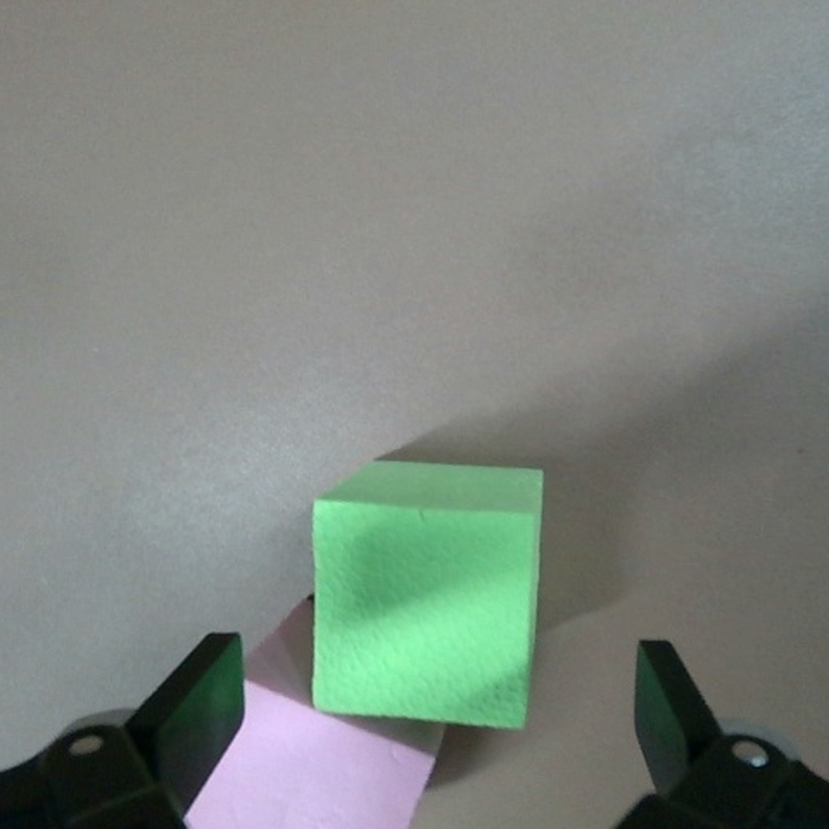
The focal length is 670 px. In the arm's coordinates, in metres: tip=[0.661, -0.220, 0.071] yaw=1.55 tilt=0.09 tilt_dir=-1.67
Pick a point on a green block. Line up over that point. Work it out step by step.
Green block: pixel (430, 596)
Where the gripper would land: (448, 648)
Gap right in the picture ≈ -0.005 m
Gap up in the picture ≈ 0.014 m
Picture right, in the arm's axes = (cos(yaw), sin(yaw)) = (cos(1.55), sin(1.55)) = (0.021, 1.000)
Picture up, in the arm's axes = (-sin(yaw), cos(yaw)) = (-1.000, 0.021)
Move = gap right × picture right + gap up × picture up = -0.005 × (0.021, 1.000) + 0.014 × (-1.000, 0.021) = (-0.014, -0.005) m
Goal = tip + move = (0.661, -0.220) + (-0.014, -0.005) = (0.647, -0.225) m
Length of the move = √((-0.014)² + (-0.005)²) = 0.015 m
Lined up already (within 0.02 m)? 0.015 < 0.02, so yes
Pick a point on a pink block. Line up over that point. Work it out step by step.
Pink block: pixel (330, 769)
Where the gripper would land: (448, 648)
Gap right in the picture ≈ -0.035 m
Gap up in the picture ≈ -0.038 m
Picture right, in the arm's axes = (cos(yaw), sin(yaw)) = (cos(1.55), sin(1.55)) = (0.021, 1.000)
Picture up, in the arm's axes = (-sin(yaw), cos(yaw)) = (-1.000, 0.021)
Move = gap right × picture right + gap up × picture up = -0.035 × (0.021, 1.000) + (-0.038) × (-1.000, 0.021) = (0.037, -0.036) m
Goal = tip + move = (0.661, -0.220) + (0.037, -0.036) = (0.698, -0.256) m
Length of the move = √(0.037² + (-0.036)²) = 0.052 m
Lined up already (within 0.02 m)? 0.052 ≥ 0.02, so no
